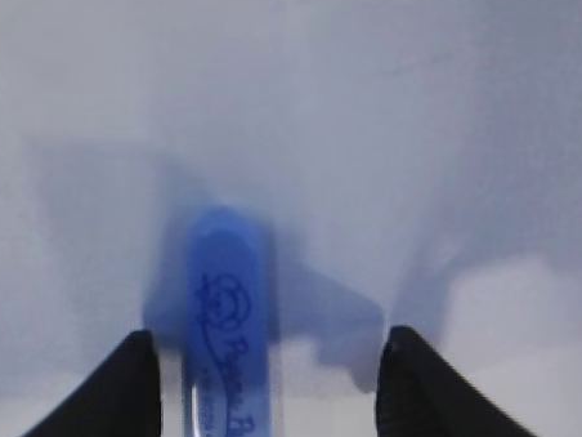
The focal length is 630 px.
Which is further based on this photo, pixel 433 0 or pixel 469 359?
pixel 469 359

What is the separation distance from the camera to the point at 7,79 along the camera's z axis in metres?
0.102

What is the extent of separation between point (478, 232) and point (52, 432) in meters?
0.077

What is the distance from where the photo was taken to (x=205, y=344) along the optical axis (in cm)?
11.3

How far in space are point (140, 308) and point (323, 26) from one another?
0.062 meters

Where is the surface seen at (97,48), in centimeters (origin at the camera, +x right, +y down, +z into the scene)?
(-3.1, -2.7, 10.1)

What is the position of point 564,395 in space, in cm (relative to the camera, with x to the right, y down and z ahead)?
(5.5, 3.6, 13.0)

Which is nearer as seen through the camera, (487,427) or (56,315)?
(487,427)

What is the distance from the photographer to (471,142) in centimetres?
10.9

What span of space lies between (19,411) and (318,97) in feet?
0.288

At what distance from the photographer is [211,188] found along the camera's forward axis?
111 mm

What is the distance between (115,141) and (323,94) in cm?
3.6

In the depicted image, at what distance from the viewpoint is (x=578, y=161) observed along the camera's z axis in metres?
0.111

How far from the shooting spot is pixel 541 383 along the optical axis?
0.129 meters

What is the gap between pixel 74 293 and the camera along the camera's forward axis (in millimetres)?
118

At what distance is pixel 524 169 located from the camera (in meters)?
0.111

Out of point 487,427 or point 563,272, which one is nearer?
point 487,427

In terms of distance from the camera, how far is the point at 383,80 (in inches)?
4.10

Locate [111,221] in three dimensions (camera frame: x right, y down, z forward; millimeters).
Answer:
(-32, 0, 113)

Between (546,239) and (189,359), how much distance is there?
6.8cm
